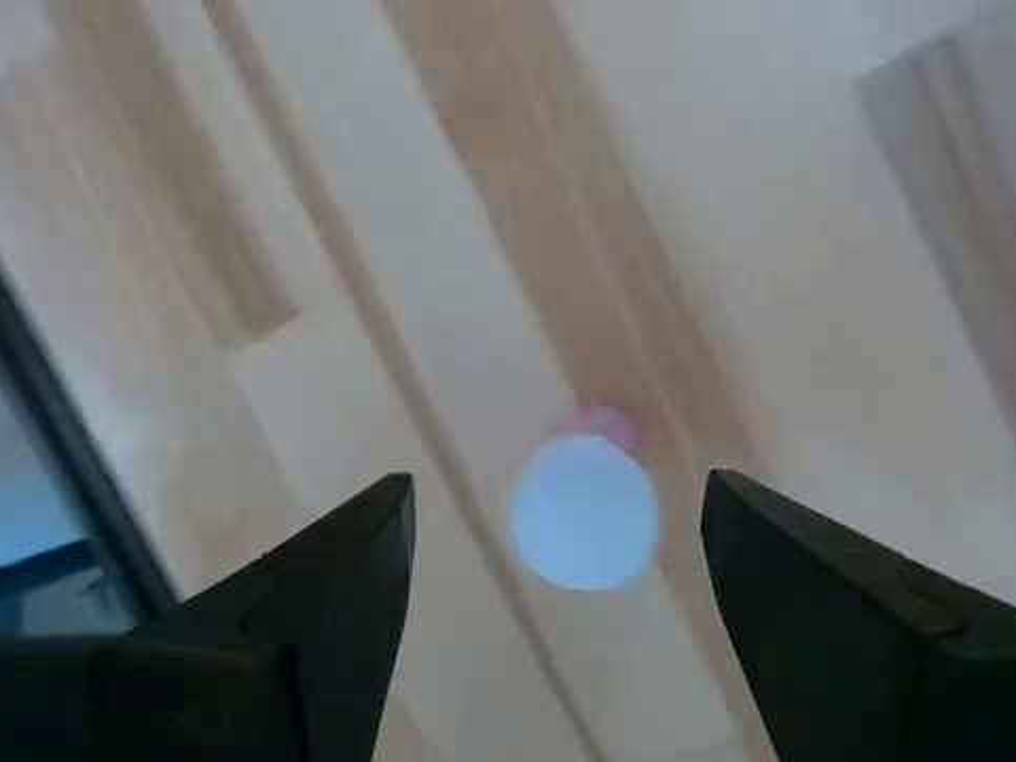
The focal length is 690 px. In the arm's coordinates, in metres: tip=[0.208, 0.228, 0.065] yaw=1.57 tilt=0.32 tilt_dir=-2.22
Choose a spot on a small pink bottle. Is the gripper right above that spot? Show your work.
Small pink bottle: at (585, 509)
Where the gripper would land: (581, 471)
Gap right in the image ≈ 0.001 m
Gap up in the image ≈ -0.007 m
Image right, in the arm's axes = (cos(yaw), sin(yaw)) = (cos(1.57), sin(1.57)) = (0.001, 1.000)
Image up, in the arm's axes = (-sin(yaw), cos(yaw)) = (-1.000, 0.001)
Move = gap right × image right + gap up × image up = 0.001 × (0.001, 1.000) + (-0.007) × (-1.000, 0.001) = (0.007, 0.001) m
Goal = tip + move = (0.208, 0.228) + (0.007, 0.001) = (0.215, 0.229) m
Length of the move = √(0.007² + 0.001²) = 0.007 m
Lined up (within 0.02 m)? 0.007 < 0.02, so yes
